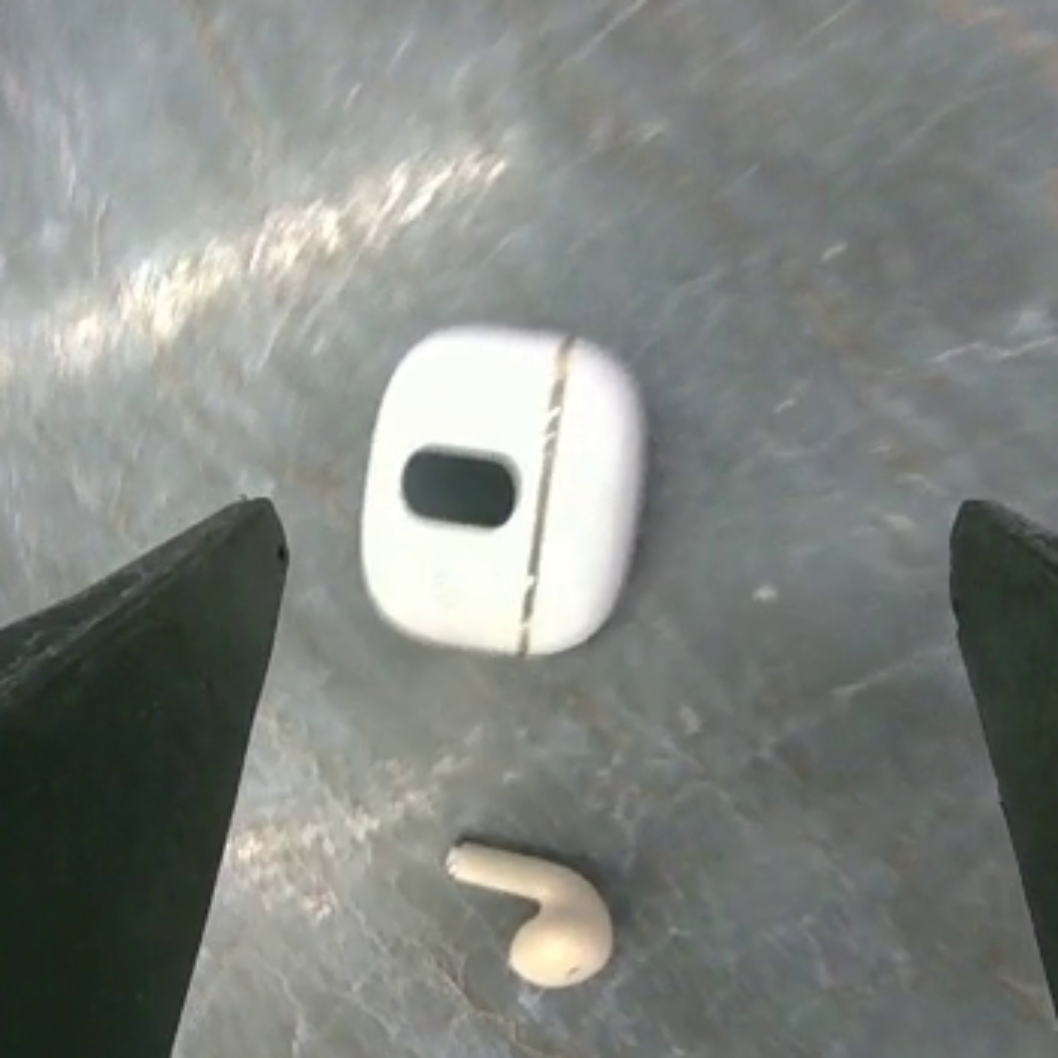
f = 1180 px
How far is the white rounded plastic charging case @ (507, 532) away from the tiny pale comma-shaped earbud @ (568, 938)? 7.1 cm
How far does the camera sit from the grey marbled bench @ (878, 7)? 21.7 cm
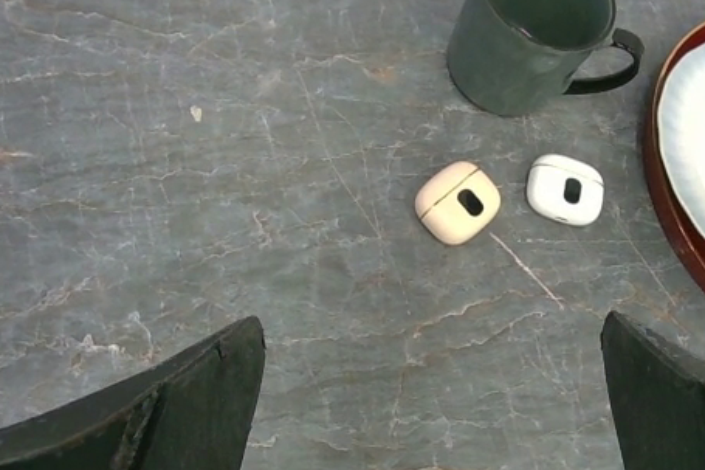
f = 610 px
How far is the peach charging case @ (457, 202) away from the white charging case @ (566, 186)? 7.9 cm
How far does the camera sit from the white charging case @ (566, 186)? 40.5 cm
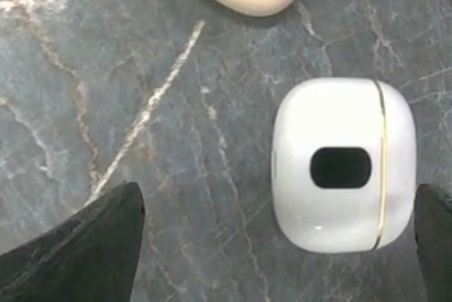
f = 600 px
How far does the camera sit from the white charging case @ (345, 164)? 17.2 cm
